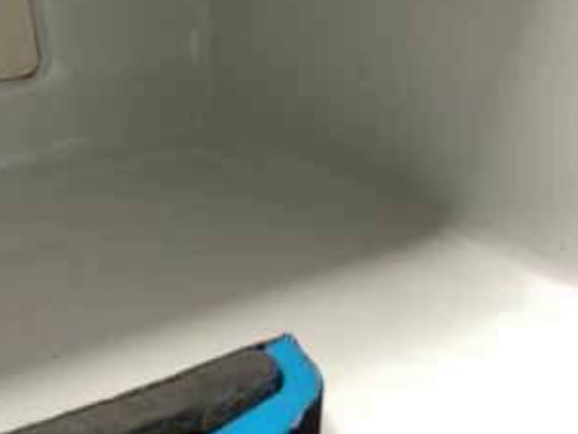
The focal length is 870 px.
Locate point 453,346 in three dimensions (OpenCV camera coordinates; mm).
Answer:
(40, 32, 217)

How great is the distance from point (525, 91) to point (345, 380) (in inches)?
4.14

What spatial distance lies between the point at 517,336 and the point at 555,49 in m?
0.079

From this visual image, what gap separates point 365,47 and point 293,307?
11.5cm

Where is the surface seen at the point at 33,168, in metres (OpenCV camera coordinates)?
(-0.101, -0.019, 0.335)

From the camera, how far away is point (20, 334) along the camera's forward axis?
0.724 ft

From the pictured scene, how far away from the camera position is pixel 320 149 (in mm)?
333

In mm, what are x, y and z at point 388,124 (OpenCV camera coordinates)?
(34, -32, 306)

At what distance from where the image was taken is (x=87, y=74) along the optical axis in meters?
0.346

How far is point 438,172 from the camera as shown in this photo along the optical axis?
0.290 m

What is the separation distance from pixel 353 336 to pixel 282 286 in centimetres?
3.2

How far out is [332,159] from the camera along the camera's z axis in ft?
1.078

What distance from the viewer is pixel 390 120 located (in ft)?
1.000

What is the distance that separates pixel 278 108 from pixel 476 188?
10.2cm

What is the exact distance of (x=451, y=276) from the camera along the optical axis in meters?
0.250

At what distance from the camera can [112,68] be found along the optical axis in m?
0.352

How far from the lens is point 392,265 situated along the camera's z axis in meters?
0.256

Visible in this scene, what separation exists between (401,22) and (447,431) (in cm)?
15.1
